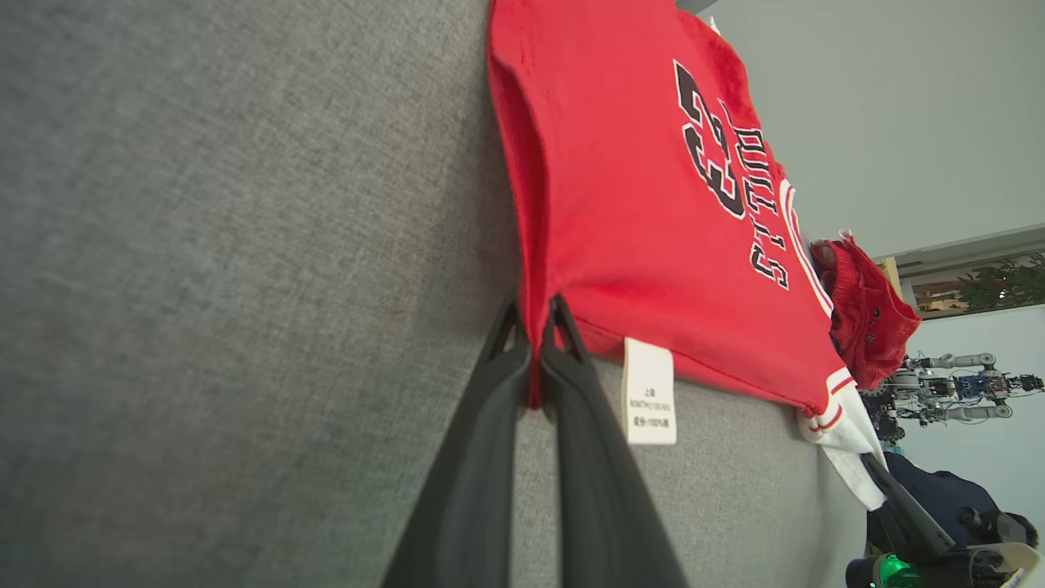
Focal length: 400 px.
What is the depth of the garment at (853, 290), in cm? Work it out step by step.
Physical size ≈ 15.1 cm
Opposite edges: (826, 241), (897, 368)
Size in the image = √((897 − 826)² + (368 − 241)²) = 145 px
Depth = focal length × physical size ÷ size in the image = 400 × 15.1 ÷ 145 = 41.7 cm
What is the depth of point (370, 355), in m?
0.093
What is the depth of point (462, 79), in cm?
12.3
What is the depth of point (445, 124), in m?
0.115
